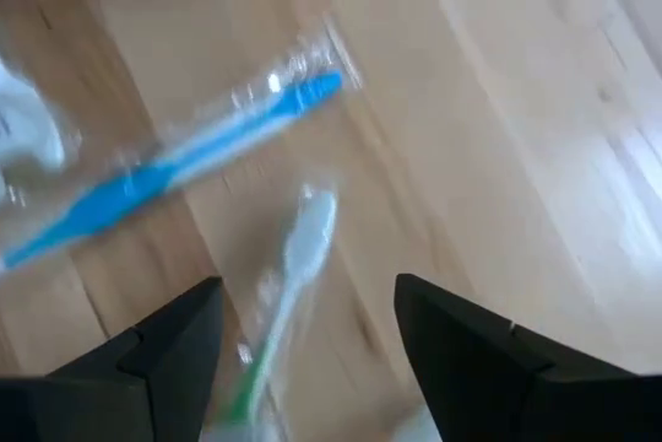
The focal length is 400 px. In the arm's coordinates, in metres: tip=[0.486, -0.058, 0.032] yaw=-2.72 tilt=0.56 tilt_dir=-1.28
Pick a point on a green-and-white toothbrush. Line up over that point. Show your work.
Green-and-white toothbrush: at (283, 295)
Spot straight below the gripper: (300, 291)
Gap right in the image ≈ -0.006 m
Gap up in the image ≈ -0.002 m
Image right, in the arm's axes = (cos(yaw), sin(yaw)) = (cos(-2.72), sin(-2.72)) = (-0.912, -0.409)
Image up, in the arm's axes = (-sin(yaw), cos(yaw)) = (0.409, -0.912)
Move = gap right × image right + gap up × image up = -0.006 × (-0.912, -0.409) + (-0.002) × (0.409, -0.912) = (0.005, 0.004) m
New position = tip + move = (0.486, -0.058) + (0.005, 0.004) = (0.491, -0.054) m
Distance to move = √(0.005² + 0.004²) = 0.006 m
Already lined up (within 0.02 m)? 0.006 < 0.02, so yes
